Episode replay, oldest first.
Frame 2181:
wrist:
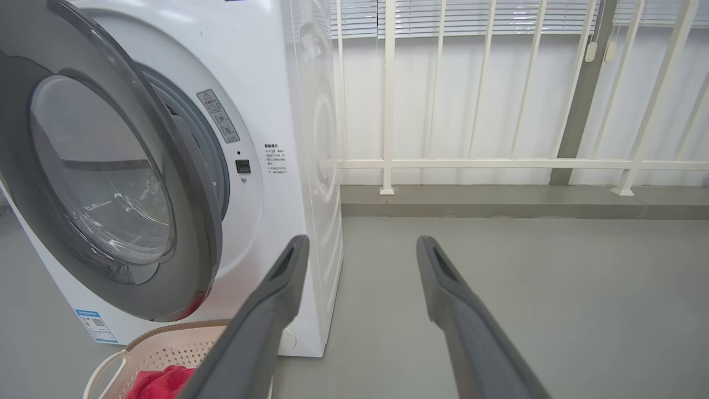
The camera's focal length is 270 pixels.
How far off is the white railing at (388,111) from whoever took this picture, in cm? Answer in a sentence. The white railing at (388,111) sits about 124.2 cm away.
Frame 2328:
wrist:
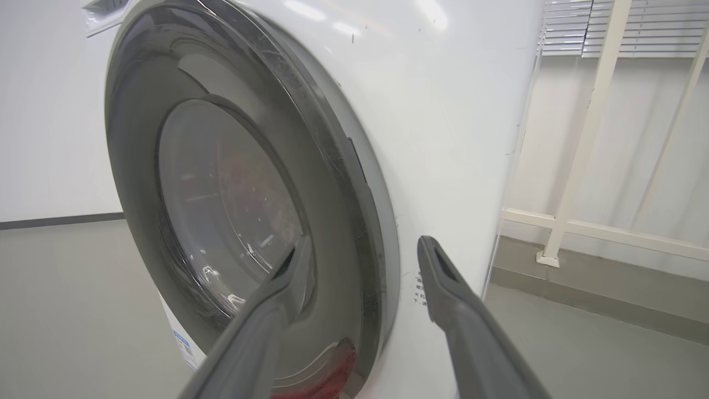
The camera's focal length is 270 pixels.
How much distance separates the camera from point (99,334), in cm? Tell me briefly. Maybe 76.1 cm.
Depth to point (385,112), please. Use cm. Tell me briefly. Estimated at 19.3 cm.
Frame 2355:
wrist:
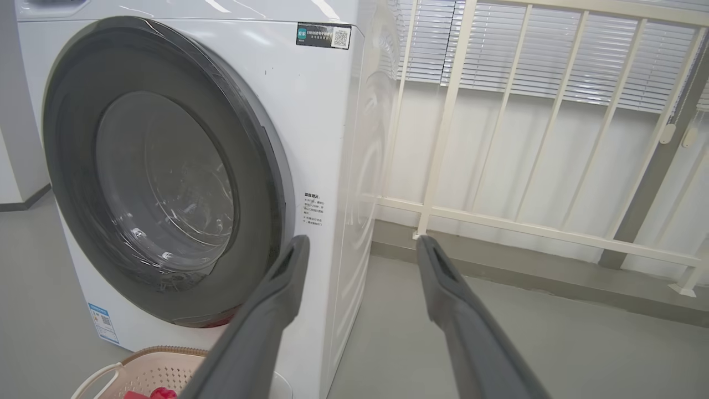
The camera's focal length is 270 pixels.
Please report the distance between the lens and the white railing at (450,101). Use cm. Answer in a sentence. It's 111.5 cm away.
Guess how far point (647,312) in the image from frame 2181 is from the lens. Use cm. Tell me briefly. Estimated at 72.3 cm.
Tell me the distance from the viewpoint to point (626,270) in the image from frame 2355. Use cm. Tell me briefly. Around 127.3 cm.
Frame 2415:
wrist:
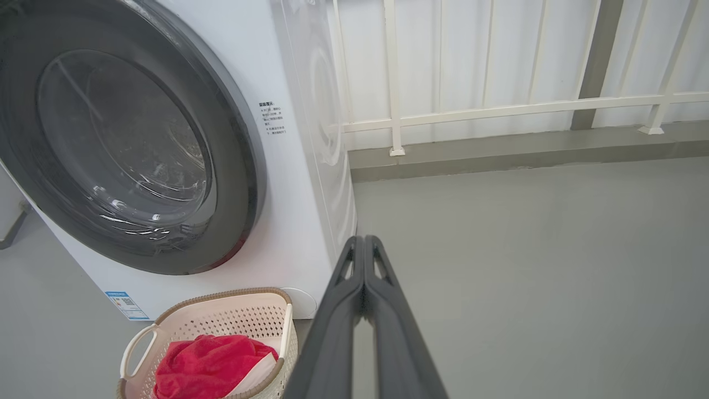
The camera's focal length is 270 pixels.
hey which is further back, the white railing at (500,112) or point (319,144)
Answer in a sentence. It would be the white railing at (500,112).
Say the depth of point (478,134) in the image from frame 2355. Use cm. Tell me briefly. Looks like 127.0 cm.
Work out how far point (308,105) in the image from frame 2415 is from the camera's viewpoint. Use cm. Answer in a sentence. The camera is 46.8 cm from point (308,105) in the image from frame 2415.
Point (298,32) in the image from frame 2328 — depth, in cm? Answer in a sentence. I'd estimate 20.6 cm.
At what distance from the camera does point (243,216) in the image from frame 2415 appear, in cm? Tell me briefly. Somewhere near 45.3 cm.
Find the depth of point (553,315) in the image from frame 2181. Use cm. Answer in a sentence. The camera is 74.0 cm from point (553,315) in the image from frame 2181.
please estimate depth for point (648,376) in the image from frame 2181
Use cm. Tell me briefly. Depth: 55.9 cm.
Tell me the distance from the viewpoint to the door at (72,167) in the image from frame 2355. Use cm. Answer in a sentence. It's 46.6 cm away.
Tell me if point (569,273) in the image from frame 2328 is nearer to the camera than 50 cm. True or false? False
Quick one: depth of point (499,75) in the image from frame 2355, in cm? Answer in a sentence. It's about 111.3 cm away.
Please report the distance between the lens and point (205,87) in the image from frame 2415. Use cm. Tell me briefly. 34.4 cm.
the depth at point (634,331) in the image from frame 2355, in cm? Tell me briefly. 97.4 cm.
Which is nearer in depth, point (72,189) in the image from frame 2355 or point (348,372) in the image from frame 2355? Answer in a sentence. I'd say point (72,189) in the image from frame 2355.
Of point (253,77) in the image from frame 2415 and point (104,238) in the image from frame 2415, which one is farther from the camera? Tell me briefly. Probably point (104,238) in the image from frame 2415.
